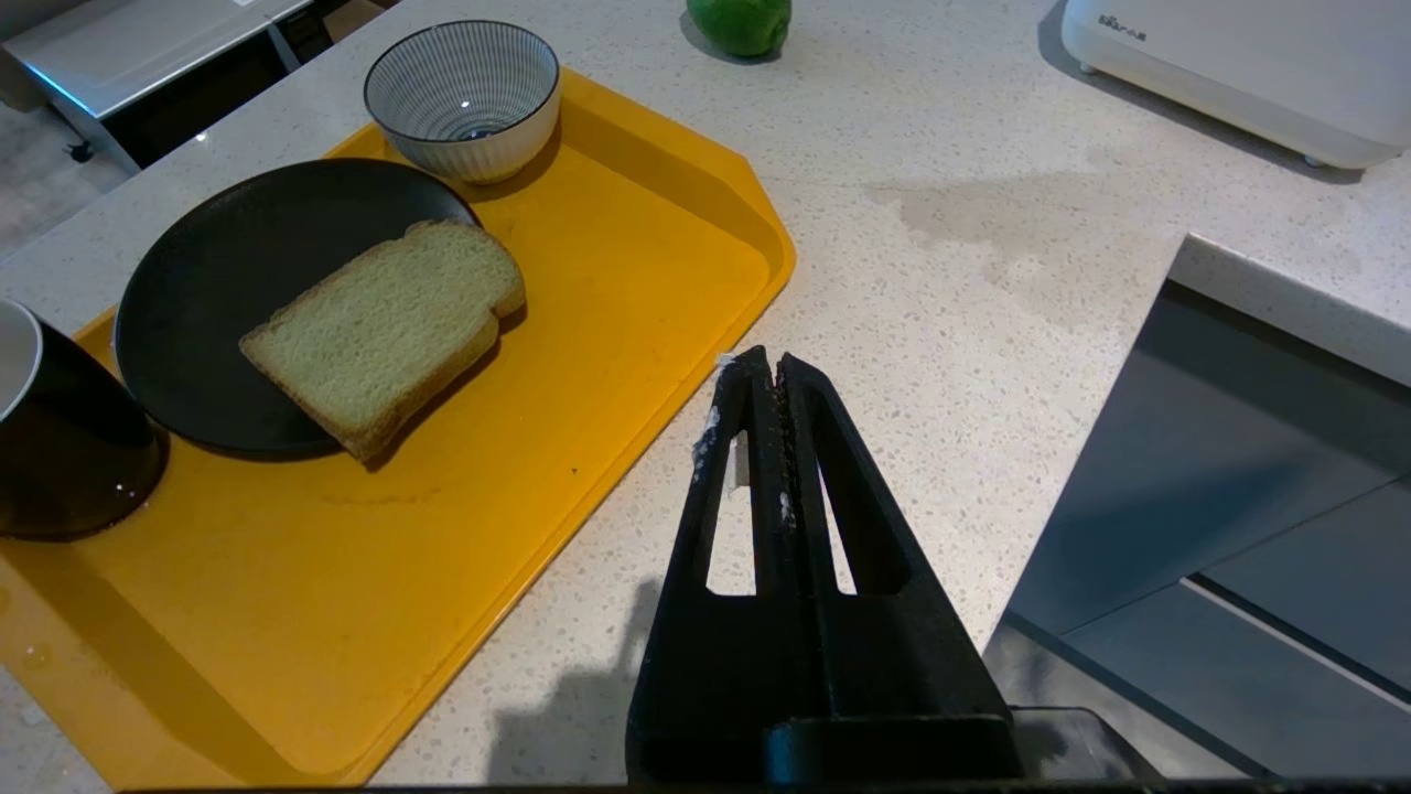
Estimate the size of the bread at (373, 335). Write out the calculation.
Actual span ≈ 13.2 cm
Endpoints: (300, 405), (484, 232)
Span in the image = √((484 - 300)² + (405 - 232)²) = 253 px
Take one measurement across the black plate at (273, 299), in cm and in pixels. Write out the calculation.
Actual span ≈ 19.3 cm
Endpoints: (187, 437), (361, 160)
Span in the image = √((361 - 187)² + (437 - 160)²) = 327 px
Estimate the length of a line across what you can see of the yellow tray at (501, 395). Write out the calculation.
Actual span ≈ 42.0 cm
Endpoints: (79, 747), (757, 182)
Span in the image = √((757 - 79)² + (747 - 182)²) = 883 px
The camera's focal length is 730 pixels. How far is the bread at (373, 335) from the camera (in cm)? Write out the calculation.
Distance = focal length · actual span / span in the image = 730 · 13.2 / 253 = 38.1 cm
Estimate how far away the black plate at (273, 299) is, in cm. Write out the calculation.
Distance = focal length · actual span / span in the image = 730 · 19.3 / 327 = 43.1 cm
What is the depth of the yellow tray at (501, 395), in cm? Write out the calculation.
Distance = focal length · actual span / span in the image = 730 · 42.0 / 883 = 34.7 cm
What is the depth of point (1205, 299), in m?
0.50
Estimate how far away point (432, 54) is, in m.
0.46
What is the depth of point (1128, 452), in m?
0.67
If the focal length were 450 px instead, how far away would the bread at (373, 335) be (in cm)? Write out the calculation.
Distance = focal length · actual span / span in the image = 450 · 13.2 / 253 = 23.5 cm
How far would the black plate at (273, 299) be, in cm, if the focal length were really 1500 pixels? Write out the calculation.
Distance = focal length · actual span / span in the image = 1500 · 19.3 / 327 = 88.5 cm
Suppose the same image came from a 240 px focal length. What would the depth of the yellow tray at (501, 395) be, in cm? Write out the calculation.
Distance = focal length · actual span / span in the image = 240 · 42.0 / 883 = 11.4 cm
